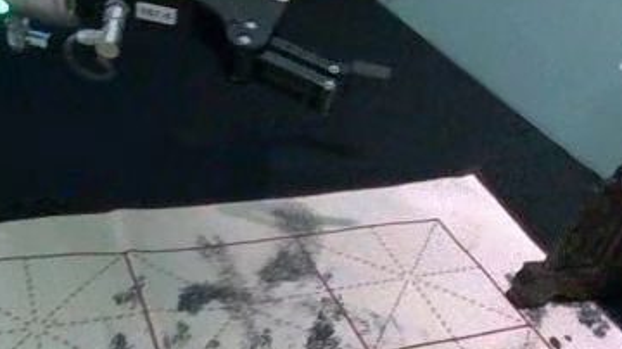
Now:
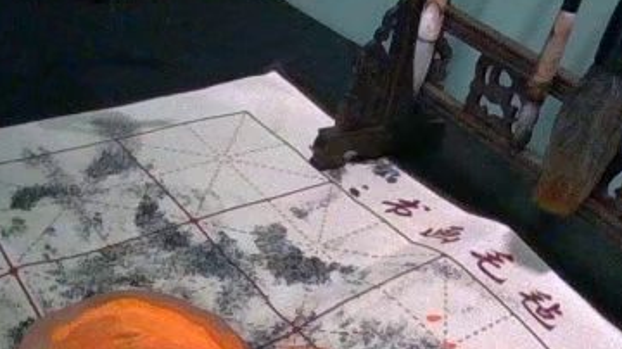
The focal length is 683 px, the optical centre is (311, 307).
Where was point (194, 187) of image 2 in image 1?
[374, 310]
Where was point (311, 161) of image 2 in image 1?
[507, 295]
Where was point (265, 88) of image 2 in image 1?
[460, 195]
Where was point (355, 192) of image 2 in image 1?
[555, 344]
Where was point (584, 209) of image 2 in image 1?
out of view
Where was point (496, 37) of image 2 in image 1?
out of view
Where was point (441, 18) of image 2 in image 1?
out of view
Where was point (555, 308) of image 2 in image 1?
out of view
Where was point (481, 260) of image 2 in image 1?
out of view
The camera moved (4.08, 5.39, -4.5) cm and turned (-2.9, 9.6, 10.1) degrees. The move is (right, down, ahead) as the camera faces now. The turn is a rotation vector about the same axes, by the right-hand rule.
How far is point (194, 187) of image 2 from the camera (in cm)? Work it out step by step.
Same point in image 1: (374, 310)
Lens distortion: small
Corrected for the turn = (374, 310) rotated by (2.9, -9.6, -10.1) degrees = (256, 275)
Shift in y = 275 − 187 = 88 px
Pixels from centre = 275 − 307 = -32 px
Depth = (focal length × move down − pixels from centre × move ahead) ÷ shift = (683 × 5.39 − (-32) × (-4.5)) ÷ 88 = (3681.37 − 144) ÷ 88 = 3537.37 ÷ 88 = 40.2 cm
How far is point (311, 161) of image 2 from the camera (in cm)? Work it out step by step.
Same point in image 1: (507, 295)
Lens distortion: small
Corrected for the turn = (507, 295) rotated by (2.9, -9.6, -10.1) degrees = (381, 238)
Shift in y = 238 − 161 = 77 px
Pixels from centre = 238 − 307 = -69 px
Depth = (focal length × move down − pixels from centre × move ahead) ÷ shift = (683 × 5.39 − (-69) × (-4.5)) ÷ 77 = (3681.37 − 310.5) ÷ 77 = 3370.87 ÷ 77 = 43.8 cm
